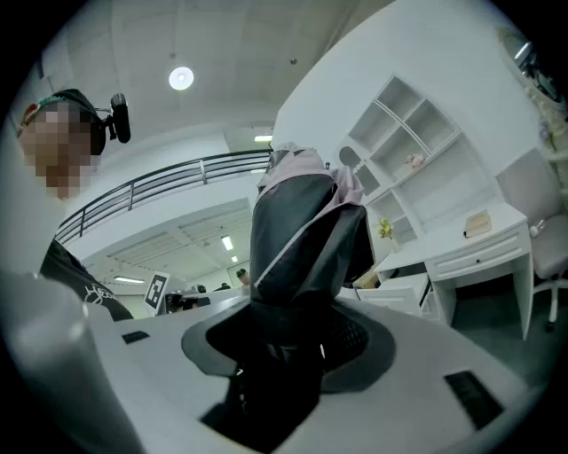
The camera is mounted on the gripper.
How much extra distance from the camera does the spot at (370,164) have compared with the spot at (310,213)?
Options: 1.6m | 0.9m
0.9m
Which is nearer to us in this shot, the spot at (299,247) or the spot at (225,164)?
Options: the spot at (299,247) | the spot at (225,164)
the spot at (299,247)
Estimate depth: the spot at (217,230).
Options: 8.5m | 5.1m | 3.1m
3.1m
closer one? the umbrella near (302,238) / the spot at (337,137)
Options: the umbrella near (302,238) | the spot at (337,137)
the umbrella near (302,238)
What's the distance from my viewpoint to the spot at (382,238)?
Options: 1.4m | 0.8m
1.4m
